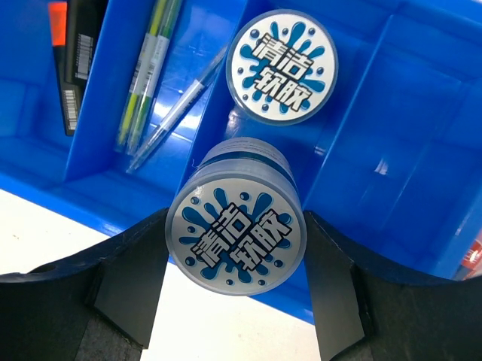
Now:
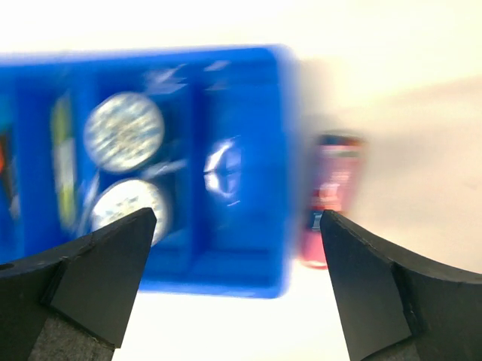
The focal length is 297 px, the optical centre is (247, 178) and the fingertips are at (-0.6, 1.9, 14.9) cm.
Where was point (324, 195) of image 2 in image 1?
[476, 248]
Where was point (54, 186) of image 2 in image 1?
[130, 85]
